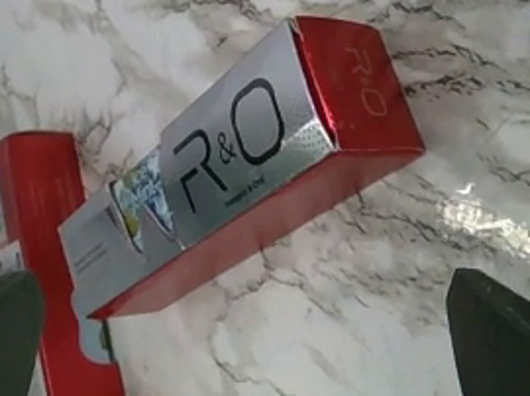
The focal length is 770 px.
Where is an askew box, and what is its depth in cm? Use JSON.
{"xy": [309, 122], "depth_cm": 23.0}
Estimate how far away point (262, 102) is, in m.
0.24
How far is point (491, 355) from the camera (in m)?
0.12
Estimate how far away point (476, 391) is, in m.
0.13
